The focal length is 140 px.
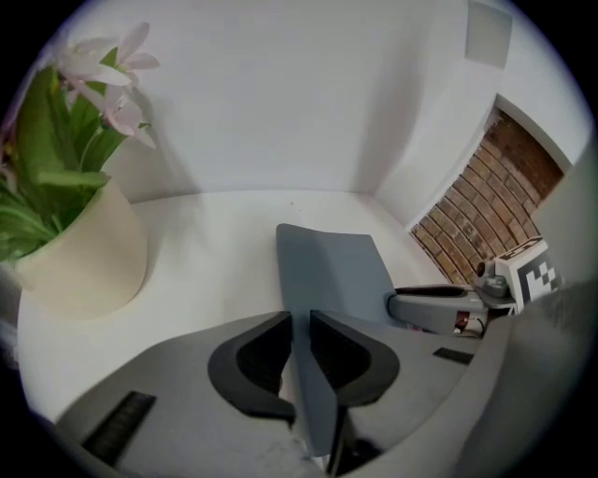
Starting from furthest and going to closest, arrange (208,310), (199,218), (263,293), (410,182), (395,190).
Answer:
(395,190) → (410,182) → (199,218) → (263,293) → (208,310)

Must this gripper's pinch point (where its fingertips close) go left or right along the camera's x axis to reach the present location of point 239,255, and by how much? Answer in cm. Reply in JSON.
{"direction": "left", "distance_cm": 7.2}

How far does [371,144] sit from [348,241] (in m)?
0.278

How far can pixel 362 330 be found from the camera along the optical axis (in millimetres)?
66

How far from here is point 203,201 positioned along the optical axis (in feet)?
0.556

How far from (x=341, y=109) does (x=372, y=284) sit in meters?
0.284

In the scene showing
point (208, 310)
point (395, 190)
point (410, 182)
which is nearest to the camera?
point (208, 310)

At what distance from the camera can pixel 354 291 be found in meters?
0.151

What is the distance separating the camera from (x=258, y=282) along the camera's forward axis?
0.428 ft

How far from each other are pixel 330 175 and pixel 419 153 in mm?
401

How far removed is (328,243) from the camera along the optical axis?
0.589ft

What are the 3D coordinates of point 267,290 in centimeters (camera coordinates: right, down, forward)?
(-3.1, 5.0, 12.9)

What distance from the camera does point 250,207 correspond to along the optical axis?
196 mm

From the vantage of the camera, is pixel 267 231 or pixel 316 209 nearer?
pixel 267 231

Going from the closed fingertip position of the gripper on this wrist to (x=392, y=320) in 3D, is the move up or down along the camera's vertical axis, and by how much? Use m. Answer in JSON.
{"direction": "down", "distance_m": 0.049}

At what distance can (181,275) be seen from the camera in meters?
0.104

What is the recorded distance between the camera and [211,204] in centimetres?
17.2

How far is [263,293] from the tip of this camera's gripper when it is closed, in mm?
46

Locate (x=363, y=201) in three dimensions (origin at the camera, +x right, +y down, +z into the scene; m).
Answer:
(0.194, -0.114, 0.401)

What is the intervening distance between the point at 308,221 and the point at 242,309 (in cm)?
15.9

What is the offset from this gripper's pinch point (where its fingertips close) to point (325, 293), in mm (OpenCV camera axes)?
(19, 5, 33)

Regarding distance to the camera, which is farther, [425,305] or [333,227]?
[333,227]

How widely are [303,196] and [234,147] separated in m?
0.152

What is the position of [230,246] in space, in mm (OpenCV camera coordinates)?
(-76, 8, 144)

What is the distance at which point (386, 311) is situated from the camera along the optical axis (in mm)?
146

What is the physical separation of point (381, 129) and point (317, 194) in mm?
236
